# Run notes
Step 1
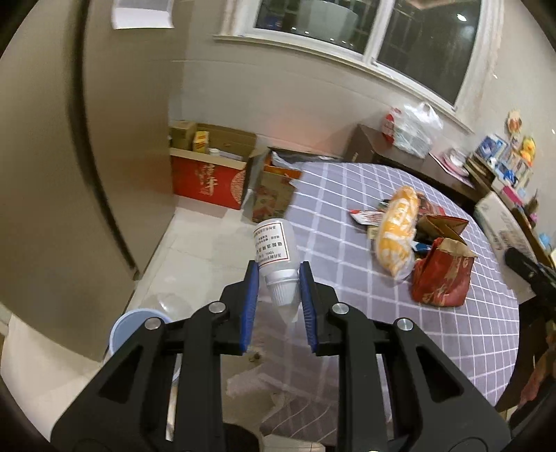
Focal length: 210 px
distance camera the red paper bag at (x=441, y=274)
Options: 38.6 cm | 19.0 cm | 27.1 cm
19.0 cm
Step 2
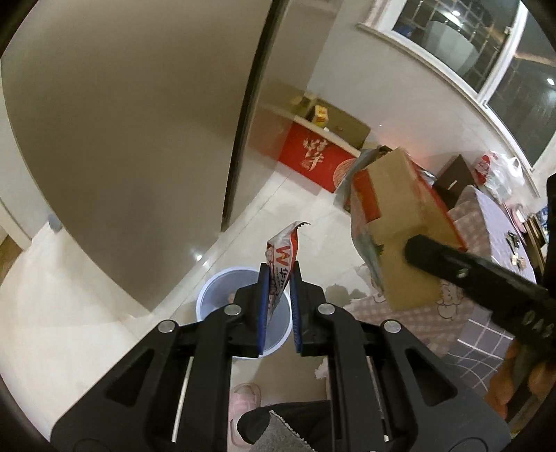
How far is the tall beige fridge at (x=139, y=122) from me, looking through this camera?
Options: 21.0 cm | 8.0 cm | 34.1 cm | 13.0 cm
21.0 cm
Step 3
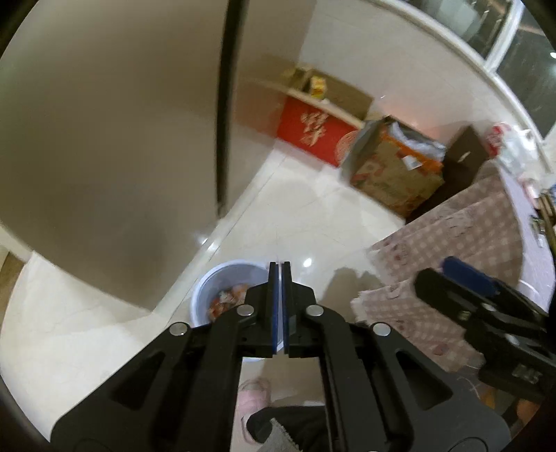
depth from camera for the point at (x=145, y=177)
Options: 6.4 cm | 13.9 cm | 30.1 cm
30.1 cm
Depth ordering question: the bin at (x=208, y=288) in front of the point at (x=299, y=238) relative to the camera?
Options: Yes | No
Yes
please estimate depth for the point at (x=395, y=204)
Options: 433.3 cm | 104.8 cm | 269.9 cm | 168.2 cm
104.8 cm
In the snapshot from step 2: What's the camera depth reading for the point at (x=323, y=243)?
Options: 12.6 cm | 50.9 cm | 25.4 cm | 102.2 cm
102.2 cm
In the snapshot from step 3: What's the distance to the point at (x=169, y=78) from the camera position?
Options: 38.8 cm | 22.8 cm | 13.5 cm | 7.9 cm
22.8 cm
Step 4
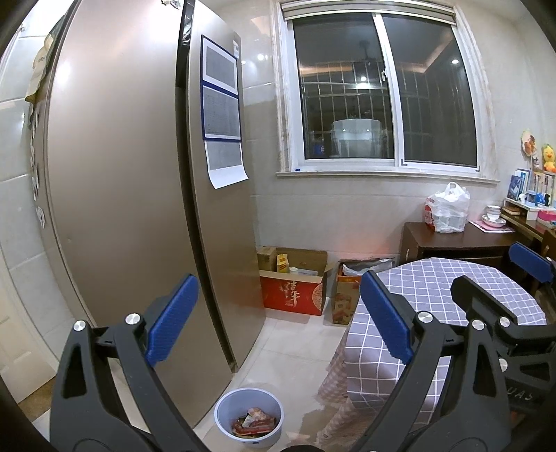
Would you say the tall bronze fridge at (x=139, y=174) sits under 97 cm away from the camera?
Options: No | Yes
Yes
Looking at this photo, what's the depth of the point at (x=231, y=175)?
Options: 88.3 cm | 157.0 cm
88.3 cm
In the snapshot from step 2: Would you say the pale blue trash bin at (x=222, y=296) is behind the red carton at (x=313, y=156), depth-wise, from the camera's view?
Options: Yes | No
No
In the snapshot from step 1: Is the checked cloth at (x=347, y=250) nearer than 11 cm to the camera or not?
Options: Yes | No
No
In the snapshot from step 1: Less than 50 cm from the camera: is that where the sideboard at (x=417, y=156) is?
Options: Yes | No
No
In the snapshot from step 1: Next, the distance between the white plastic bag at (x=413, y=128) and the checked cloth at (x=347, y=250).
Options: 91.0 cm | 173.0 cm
91.0 cm
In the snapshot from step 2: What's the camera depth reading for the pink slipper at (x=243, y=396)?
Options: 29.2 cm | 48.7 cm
48.7 cm
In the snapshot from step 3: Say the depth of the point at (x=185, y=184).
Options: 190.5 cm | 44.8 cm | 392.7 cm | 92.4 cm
44.8 cm
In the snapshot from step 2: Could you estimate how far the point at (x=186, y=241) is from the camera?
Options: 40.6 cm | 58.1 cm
58.1 cm
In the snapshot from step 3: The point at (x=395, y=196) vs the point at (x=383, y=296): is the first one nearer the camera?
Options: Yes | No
No
